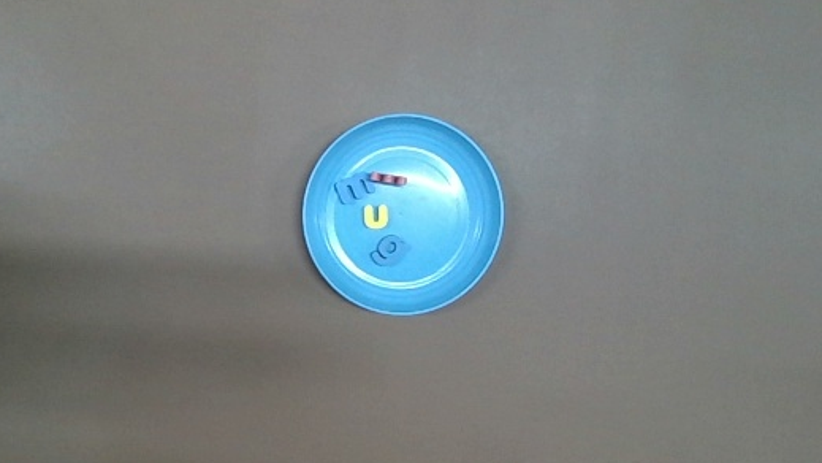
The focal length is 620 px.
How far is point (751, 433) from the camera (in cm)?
64.7
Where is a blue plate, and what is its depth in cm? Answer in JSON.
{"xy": [452, 227], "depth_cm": 62.0}
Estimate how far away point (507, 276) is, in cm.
63.2
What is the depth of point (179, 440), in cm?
65.6
